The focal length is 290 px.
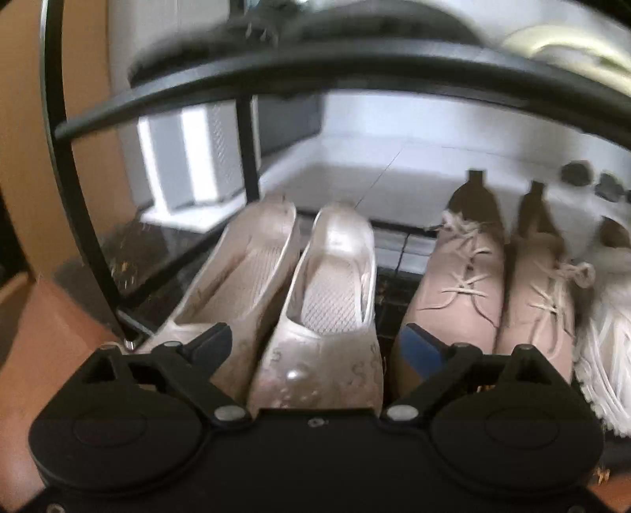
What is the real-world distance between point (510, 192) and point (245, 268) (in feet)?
2.68

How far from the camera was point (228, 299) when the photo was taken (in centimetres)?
23.2

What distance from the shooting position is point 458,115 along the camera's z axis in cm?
117.0

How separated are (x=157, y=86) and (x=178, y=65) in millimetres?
14

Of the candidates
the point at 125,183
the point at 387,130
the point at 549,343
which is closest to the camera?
the point at 549,343

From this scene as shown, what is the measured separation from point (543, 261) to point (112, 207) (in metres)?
0.77

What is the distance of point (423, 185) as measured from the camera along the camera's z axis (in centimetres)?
74.5

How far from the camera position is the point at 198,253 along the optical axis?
38.5 cm

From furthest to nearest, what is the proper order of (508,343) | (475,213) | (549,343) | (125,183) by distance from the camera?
(125,183), (475,213), (508,343), (549,343)

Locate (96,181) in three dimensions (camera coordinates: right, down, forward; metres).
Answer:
(-0.494, -0.173, 0.503)

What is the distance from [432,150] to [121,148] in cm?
113.1

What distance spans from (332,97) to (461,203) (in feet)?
4.51

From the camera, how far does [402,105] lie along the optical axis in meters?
1.26

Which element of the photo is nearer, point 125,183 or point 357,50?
point 357,50

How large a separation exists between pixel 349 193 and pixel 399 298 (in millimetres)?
396

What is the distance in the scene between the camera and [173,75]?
0.10 metres

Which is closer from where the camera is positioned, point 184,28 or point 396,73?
point 396,73

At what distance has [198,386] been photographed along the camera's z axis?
6.5 cm

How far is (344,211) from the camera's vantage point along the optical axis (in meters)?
0.26

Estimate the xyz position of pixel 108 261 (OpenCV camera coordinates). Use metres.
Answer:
(-0.408, 0.004, 0.470)

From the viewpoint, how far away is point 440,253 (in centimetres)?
23.8

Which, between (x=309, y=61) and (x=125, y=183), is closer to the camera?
(x=309, y=61)

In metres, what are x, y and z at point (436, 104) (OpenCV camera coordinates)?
(0.572, -0.738, 1.187)
